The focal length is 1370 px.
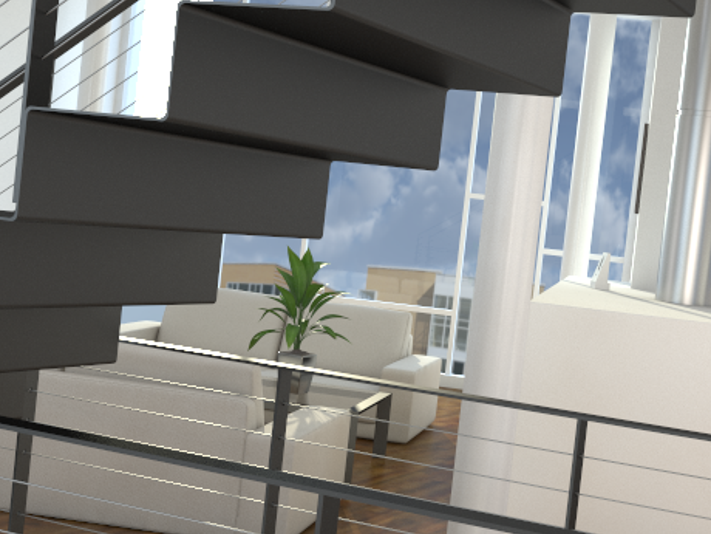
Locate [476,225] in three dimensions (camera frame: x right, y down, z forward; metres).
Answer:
(0.77, -0.26, 8.60)

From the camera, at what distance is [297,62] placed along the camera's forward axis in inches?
88.3

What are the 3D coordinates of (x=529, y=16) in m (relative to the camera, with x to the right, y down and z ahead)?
(0.31, -0.45, 2.45)

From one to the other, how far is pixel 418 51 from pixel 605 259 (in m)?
3.48

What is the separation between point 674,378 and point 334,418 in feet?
4.07

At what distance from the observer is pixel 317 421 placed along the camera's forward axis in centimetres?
457

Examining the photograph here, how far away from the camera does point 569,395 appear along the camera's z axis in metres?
4.10

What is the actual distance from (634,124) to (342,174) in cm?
187

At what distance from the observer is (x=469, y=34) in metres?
2.23

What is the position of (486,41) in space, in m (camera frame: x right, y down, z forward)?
(0.22, -0.38, 2.29)

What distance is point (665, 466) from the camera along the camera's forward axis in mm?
4043

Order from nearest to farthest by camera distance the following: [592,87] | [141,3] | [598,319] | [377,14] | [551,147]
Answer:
[377,14] < [598,319] < [592,87] < [551,147] < [141,3]

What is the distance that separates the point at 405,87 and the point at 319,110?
32cm

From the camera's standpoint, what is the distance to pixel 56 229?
2.53 meters

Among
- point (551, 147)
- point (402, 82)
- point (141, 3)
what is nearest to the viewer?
point (402, 82)

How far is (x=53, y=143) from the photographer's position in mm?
2128

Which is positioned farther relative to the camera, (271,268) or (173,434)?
(271,268)

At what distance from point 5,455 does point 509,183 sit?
1944 millimetres

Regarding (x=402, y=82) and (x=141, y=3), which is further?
(x=141, y=3)

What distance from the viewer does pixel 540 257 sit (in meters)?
8.49

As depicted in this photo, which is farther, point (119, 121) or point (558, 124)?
point (558, 124)

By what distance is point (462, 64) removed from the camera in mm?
2279

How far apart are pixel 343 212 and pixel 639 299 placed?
3.94 m
